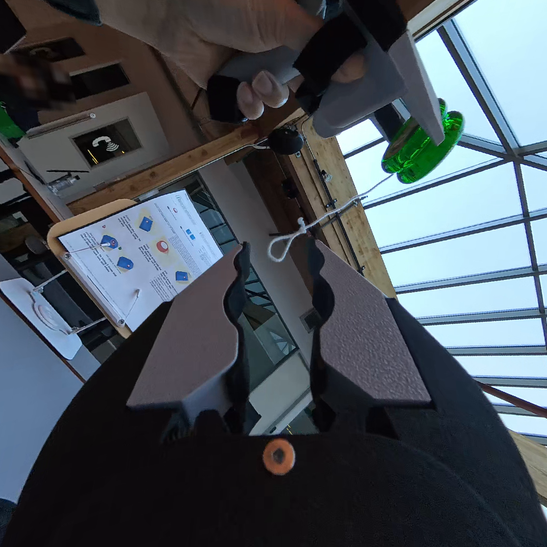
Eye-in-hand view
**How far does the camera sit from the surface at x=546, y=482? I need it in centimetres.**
299.3 centimetres

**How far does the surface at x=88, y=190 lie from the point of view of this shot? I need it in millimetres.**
2890 millimetres

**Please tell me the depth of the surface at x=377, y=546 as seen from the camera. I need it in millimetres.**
41 millimetres

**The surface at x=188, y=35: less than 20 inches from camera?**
yep

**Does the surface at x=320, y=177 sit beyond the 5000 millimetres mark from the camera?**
nope

